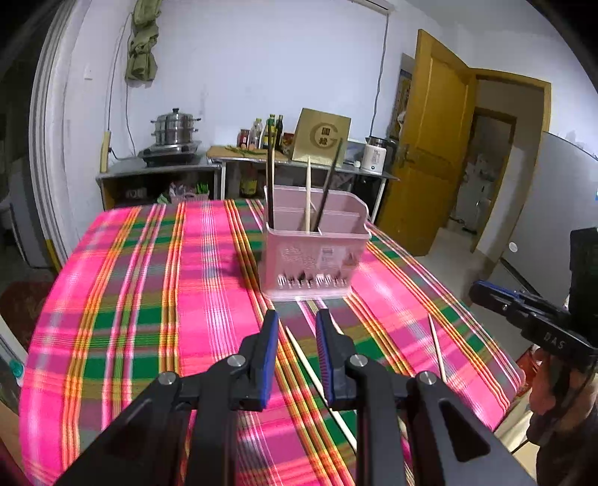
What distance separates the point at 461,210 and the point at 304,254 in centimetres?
401.9

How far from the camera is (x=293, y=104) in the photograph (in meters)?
1.363

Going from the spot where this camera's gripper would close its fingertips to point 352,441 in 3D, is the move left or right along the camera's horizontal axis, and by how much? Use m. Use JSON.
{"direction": "right", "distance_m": 0.057}

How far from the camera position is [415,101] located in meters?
1.156

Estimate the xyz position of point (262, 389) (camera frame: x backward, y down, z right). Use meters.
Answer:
(-0.069, 0.045, -0.011)

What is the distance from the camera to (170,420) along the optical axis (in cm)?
4.8

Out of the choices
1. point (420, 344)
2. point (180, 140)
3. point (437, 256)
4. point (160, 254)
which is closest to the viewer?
point (420, 344)

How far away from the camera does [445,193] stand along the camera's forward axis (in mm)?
1734

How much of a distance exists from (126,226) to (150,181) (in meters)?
0.912

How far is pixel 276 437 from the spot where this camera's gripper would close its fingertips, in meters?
0.146

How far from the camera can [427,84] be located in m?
1.080

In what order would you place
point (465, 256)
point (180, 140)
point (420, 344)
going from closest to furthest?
point (420, 344), point (180, 140), point (465, 256)

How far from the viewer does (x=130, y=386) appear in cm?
17.3

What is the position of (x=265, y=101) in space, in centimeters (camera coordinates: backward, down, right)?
(-130.9, -106.2, -20.9)

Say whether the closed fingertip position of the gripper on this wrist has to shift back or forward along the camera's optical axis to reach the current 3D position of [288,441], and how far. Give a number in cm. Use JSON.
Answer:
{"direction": "forward", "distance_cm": 3.9}

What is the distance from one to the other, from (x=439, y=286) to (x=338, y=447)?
1.273 ft

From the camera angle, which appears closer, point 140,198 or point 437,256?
point 140,198

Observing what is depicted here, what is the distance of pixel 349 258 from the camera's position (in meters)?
0.324

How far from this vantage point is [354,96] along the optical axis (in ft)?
4.621

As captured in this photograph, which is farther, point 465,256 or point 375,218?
point 465,256

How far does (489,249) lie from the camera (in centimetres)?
226.1

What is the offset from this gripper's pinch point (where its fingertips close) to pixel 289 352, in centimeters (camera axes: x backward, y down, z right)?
(-13.1, 8.1, -0.8)

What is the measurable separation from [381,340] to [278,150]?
1465mm

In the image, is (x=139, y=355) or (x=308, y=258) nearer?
(x=139, y=355)

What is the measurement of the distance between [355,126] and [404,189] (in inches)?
24.57

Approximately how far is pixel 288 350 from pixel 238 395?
0.210m

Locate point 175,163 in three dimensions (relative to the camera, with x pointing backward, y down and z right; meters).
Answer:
(-1.012, -0.487, -0.629)
